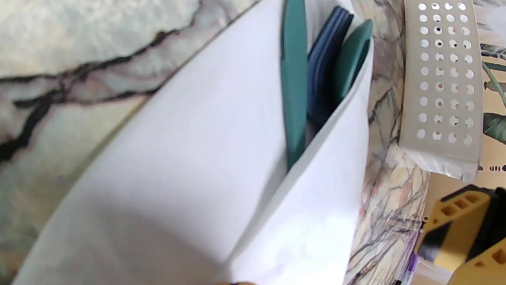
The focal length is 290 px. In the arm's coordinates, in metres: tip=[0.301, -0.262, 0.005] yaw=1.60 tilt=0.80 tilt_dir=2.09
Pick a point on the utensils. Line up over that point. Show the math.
Utensils: pixel (294, 78)
Where the gripper would land: (220, 283)
Offset right in the image ≈ 0.029 m
Offset up in the image ≈ 0.069 m
Image right, in the arm's axes = (cos(yaw), sin(yaw)) = (cos(1.60), sin(1.60)) = (-0.029, 1.000)
Image up, in the arm's axes = (-sin(yaw), cos(yaw)) = (-1.000, -0.029)
Move = offset right × image right + offset up × image up = 0.029 × (-0.029, 1.000) + 0.069 × (-1.000, -0.029) = (-0.070, 0.027) m
New position = tip + move = (0.301, -0.262) + (-0.070, 0.027) = (0.231, -0.235) m
Length of the move = √((-0.070)² + 0.027²) = 0.075 m
Lined up before moving (within 0.02 m)? 0.075 ≥ 0.02, so no
